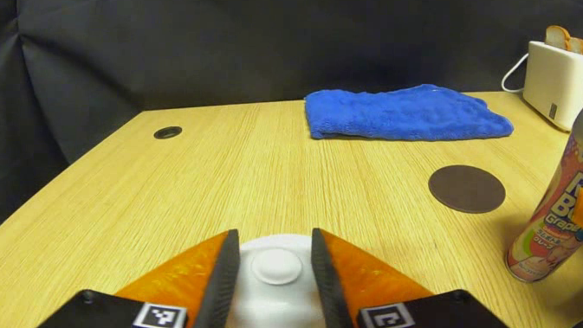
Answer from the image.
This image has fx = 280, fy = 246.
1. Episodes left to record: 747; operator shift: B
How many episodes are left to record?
There are 747 episodes left to record.
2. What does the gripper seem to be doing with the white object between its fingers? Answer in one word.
Grasping
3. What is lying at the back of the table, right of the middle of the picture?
A folded blue towel
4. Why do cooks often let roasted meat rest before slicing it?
Resting helps the meat keep more of its juices when it is cut.
5. Tell me the distance from the viewpoint to the spot located at (277,286). Use cm.
Estimated at 13.2cm.
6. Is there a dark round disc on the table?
Yes, there is one.
